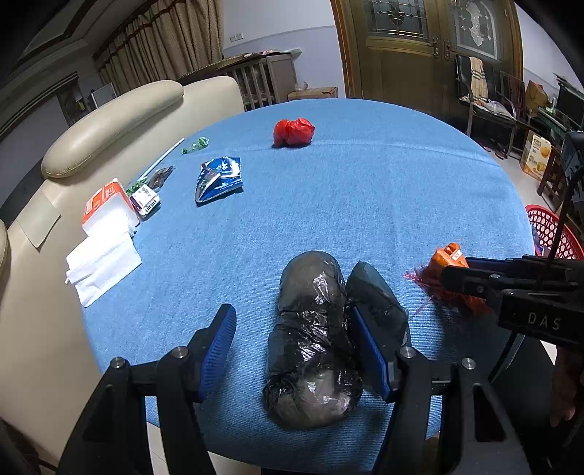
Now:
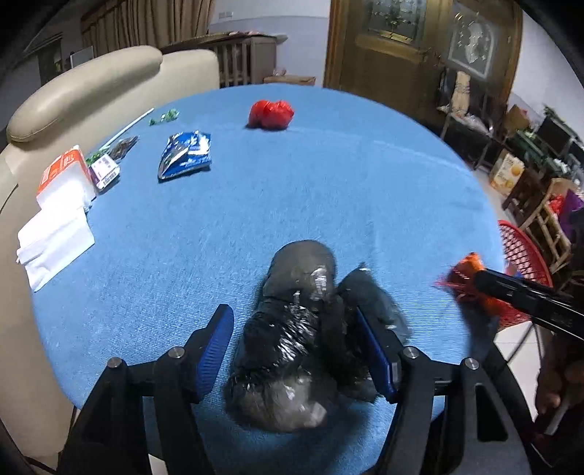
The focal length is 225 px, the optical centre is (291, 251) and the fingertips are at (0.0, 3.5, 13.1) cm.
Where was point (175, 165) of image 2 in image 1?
[210, 189]
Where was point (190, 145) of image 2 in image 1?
[222, 170]
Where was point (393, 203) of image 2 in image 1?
[414, 201]
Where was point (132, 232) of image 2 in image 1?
[175, 252]
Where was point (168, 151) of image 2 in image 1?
[202, 177]
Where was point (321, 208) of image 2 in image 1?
[346, 214]
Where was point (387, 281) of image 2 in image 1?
[410, 277]
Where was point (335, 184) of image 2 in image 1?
[359, 190]
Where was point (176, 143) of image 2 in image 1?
[208, 169]
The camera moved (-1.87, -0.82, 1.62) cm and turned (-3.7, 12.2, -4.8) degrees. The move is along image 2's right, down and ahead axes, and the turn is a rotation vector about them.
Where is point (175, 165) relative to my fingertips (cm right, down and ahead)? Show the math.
In image 1: (210, 189)
Lens distortion: too large to triangulate
Depth by eye ≈ 24.5 cm
Right of the camera ≈ -14.8 cm
Down from the camera ≈ -11.0 cm
From the fingertips = (right, down, depth) - fingertips = (-14.8, -11.0, 24.5) - (0.0, 3.5, 13.1) = (-14.8, -14.5, 11.4) cm
Between the fingers? no
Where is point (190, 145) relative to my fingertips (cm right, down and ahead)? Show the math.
In image 1: (222, 170)
Lens distortion: too large to triangulate
Depth by eye ≈ 26.1 cm
Right of the camera ≈ -13.9 cm
Down from the camera ≈ -14.5 cm
From the fingertips = (right, down, depth) - fingertips = (-13.9, -14.5, 26.1) - (0.0, 3.5, 13.1) = (-13.9, -18.0, 13.0) cm
Between the fingers? no
